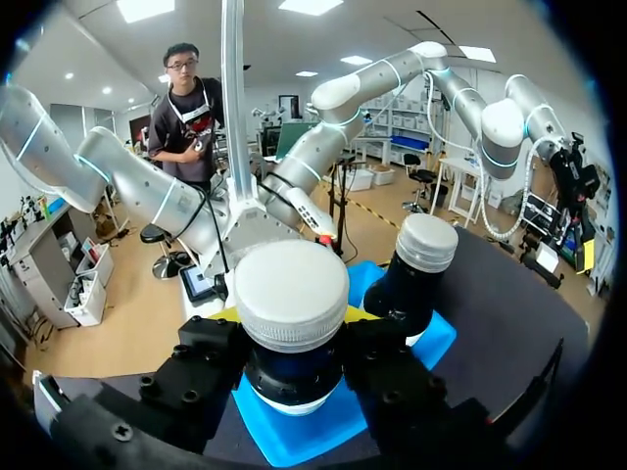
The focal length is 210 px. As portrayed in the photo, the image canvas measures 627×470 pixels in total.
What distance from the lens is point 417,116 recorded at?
331.2 cm

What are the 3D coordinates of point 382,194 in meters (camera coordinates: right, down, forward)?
(1.092, -0.467, 2.632)

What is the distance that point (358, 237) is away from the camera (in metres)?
1.80

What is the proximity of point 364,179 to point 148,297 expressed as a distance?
280.9 cm

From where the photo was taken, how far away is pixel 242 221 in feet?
1.44

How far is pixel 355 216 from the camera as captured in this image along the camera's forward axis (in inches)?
83.34

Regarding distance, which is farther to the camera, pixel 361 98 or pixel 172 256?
pixel 172 256

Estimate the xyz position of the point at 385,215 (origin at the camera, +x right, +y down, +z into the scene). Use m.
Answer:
(0.904, -0.140, 2.114)

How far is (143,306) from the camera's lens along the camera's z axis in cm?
109.4

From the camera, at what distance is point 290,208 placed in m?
0.52

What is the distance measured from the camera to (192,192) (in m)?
0.42

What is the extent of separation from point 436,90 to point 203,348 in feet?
14.75

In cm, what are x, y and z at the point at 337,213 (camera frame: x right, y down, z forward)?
(38.4, -16.1, 220.8)

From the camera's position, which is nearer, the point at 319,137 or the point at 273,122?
the point at 319,137

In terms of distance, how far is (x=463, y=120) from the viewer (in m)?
0.36

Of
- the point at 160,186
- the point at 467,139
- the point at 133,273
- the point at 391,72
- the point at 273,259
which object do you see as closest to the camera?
the point at 273,259

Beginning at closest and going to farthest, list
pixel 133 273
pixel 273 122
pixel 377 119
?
pixel 133 273, pixel 377 119, pixel 273 122

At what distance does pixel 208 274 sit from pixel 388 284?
0.42m

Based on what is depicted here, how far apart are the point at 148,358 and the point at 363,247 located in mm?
1774

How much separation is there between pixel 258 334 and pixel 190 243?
44.6 centimetres

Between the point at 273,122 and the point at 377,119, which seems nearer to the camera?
the point at 377,119

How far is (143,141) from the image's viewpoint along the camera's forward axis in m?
3.77

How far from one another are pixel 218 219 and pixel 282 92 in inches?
245.84
